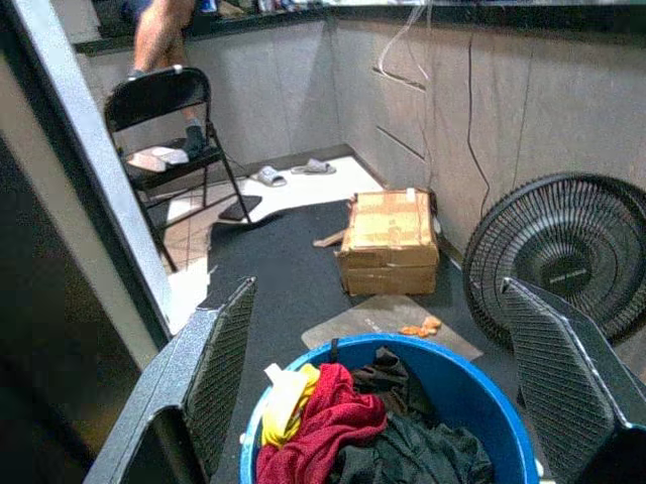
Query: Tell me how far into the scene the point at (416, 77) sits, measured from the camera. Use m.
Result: 1.4
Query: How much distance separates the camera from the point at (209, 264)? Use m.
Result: 1.6
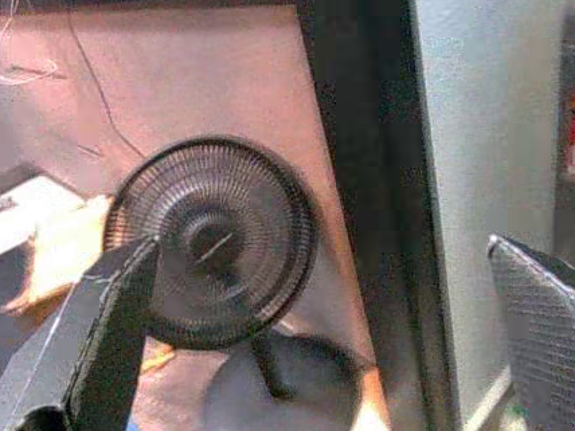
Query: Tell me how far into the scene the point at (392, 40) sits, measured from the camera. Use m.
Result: 0.5
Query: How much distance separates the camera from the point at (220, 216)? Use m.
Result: 0.8
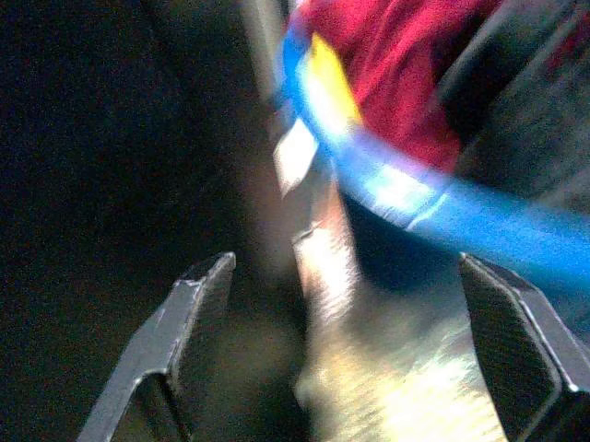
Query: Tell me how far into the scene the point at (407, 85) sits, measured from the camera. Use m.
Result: 0.2
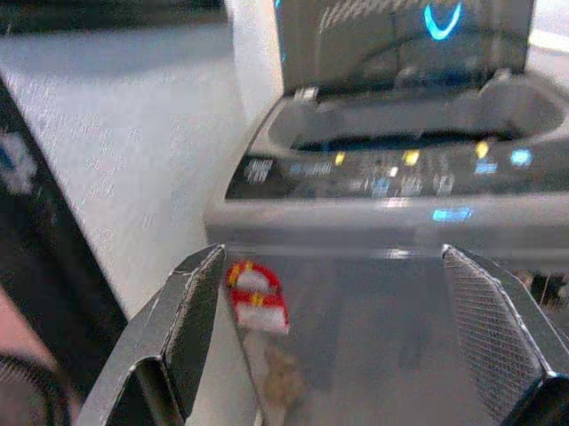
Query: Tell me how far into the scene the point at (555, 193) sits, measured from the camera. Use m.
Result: 0.4
